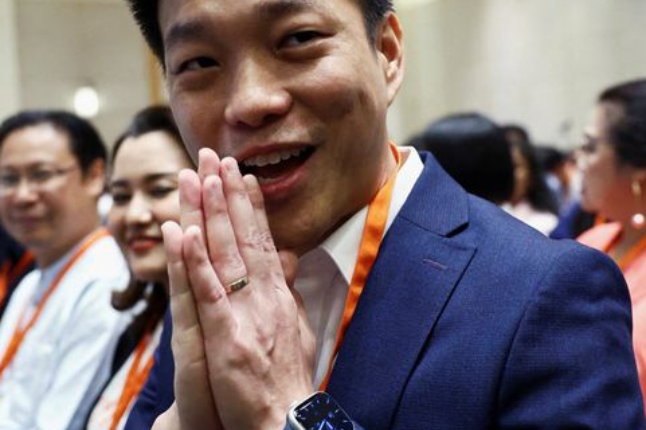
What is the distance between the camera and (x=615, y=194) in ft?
7.14

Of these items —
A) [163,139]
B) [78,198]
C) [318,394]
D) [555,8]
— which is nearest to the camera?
[318,394]

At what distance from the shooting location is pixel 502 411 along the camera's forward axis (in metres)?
0.91

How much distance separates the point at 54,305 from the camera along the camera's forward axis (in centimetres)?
232

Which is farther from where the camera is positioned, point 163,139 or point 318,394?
point 163,139

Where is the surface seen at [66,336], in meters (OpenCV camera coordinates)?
(-0.68, 0.32, 2.21)

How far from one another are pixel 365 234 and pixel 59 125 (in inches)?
71.8

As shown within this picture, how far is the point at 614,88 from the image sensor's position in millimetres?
2239

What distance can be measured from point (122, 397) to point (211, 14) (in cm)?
118

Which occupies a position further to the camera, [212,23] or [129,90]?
[129,90]

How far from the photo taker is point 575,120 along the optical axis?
33.2 ft

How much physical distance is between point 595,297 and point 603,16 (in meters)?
9.51

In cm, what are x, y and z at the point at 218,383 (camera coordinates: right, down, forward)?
(-11, 18, 87)

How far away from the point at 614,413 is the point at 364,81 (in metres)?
0.48

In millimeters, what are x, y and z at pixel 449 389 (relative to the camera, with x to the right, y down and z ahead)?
(138, 190, 917)

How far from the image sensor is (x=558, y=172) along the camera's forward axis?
707cm

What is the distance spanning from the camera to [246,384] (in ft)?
2.82

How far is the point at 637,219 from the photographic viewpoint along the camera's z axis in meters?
2.15

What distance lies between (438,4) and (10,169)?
10198 millimetres

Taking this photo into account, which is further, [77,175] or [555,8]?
[555,8]

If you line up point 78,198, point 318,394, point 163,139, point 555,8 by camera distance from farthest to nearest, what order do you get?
point 555,8 → point 78,198 → point 163,139 → point 318,394

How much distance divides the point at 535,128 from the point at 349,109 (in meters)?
10.0

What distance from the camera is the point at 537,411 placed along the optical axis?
0.88 meters
